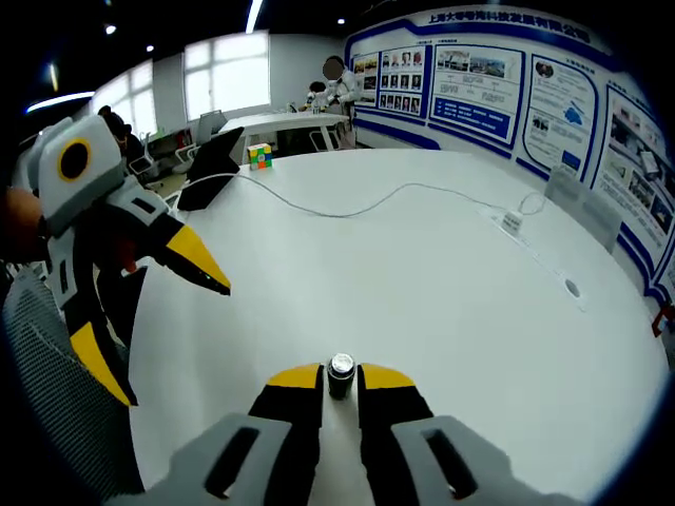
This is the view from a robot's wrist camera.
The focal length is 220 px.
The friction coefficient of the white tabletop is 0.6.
Do you think pixel x=195, y=353 or the point at x=341, y=367 is closer to the camera? Use a full sentence.
=> Of pixel x=195, y=353 and the point at x=341, y=367, the one in front from the camera's view is the point at x=341, y=367.
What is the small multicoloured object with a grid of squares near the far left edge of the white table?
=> It is a puzzle cube, like a Rubik's Cube.
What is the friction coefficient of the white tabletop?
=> 0.6
how far apart pixel x=189, y=124 and the point at x=341, y=367
Use a full sentence.
=> A straight line from pixel x=189, y=124 to the point at x=341, y=367 would be 4698 mm long.
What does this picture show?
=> A gripper with black and yellow fingers holds a small dark cylindrical object with a silvery top over a white table, with another gripper at the left and an office-like room with wall display panels behind.
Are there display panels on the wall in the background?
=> Yes, there are.
